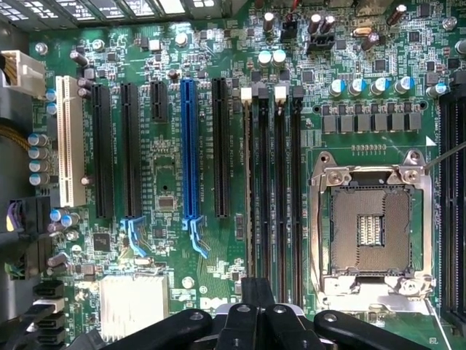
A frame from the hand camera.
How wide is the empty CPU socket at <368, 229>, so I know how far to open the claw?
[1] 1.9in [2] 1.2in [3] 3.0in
[1]
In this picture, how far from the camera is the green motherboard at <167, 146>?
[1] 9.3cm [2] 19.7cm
[2]
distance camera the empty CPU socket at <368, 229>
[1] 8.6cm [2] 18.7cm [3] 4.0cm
[2]
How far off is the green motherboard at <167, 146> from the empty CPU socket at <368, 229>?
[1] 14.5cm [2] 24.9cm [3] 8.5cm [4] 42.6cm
[1]
